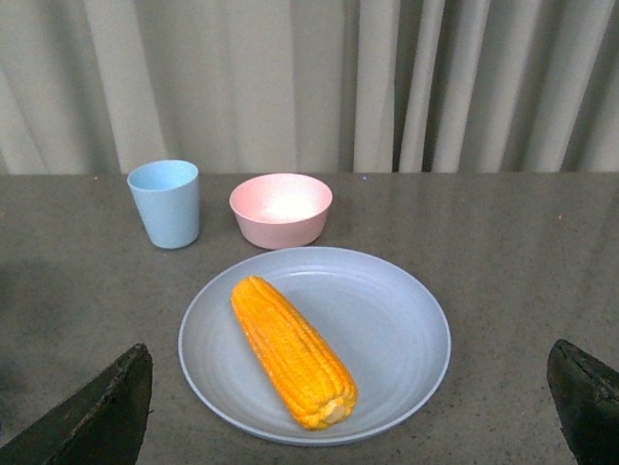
If you walked around to the far side and faced the camera, would the corn be on your left or right relative to the cup?
A: right B: left
B
A list sorted from nearest to farthest from the camera puts the corn before the cup. Is that order correct or wrong?
A: correct B: wrong
A
Bucketing x into two bins where bin 0 is the left half, which does the cup fall in, column 1 or column 0?
A: column 1 B: column 0
B
Pushing a blind up over this picture from the bottom, which disappears first: the corn or the cup?
A: the corn B: the cup
A
